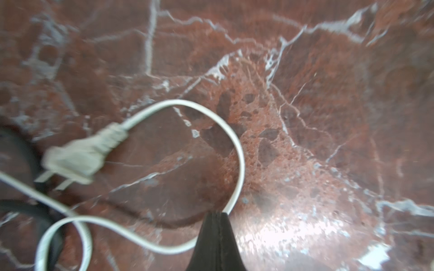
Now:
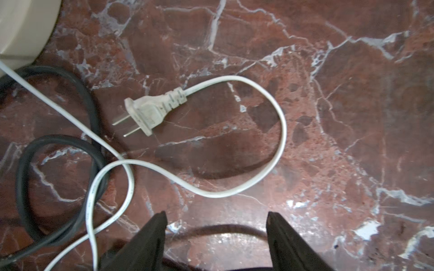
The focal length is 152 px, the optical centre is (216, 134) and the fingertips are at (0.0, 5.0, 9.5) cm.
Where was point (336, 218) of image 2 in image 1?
[332, 246]
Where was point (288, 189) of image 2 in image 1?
[265, 219]
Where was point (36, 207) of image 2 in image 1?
out of view
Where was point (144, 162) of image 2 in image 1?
[91, 217]
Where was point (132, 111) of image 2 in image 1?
[50, 165]
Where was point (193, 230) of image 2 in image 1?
out of view
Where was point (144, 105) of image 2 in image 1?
[70, 154]
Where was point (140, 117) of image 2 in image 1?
[67, 168]
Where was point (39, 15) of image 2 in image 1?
out of view
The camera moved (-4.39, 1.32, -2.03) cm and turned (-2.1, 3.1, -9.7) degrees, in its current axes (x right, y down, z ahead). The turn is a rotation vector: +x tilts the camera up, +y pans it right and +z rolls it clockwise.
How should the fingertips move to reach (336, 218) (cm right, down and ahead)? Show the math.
In image 1: (332, 246)
Lens distortion: small
Without the rotation = (332, 246) rotated by (2.1, -3.1, 9.7) degrees = (298, 250)
Parallax in x = 298 - 336 = -38 px
Pixels from centre = 298 - 216 = 82 px
Depth = (focal length × move right - pixels from centre × move ahead) / parallax = (152 × (-4.39) - 82 × (-2.03)) / (-38) = (-667.28 - (-166.46)) / (-38) = -500.82 / (-38) = 13.2 cm
Right of the camera ≈ 10.5 cm
Down from the camera ≈ 6.8 cm
Offset = (right, down, depth) - fingertips = (10.5, 6.8, 13.2) - (0.0, 5.0, 9.5) = (10.5, 1.8, 3.7) cm
Between the fingers? no
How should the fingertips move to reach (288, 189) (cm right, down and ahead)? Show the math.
In image 1: (265, 219)
Lens distortion: small
Without the rotation = (265, 219) rotated by (2.1, -3.1, 9.7) degrees = (241, 217)
Parallax in x = 241 - 288 = -47 px
Pixels from centre = 241 - 216 = 25 px
Depth = (focal length × move right - pixels from centre × move ahead) / parallax = (152 × (-4.39) - 25 × (-2.03)) / (-47) = (-667.28 - (-50.75)) / (-47) = -616.53 / (-47) = 13.1 cm
Right of the camera ≈ 6.2 cm
Down from the camera ≈ 4.4 cm
Offset = (right, down, depth) - fingertips = (6.2, 4.4, 13.1) - (0.0, 5.0, 9.5) = (6.2, -0.6, 3.6) cm
Between the fingers? no
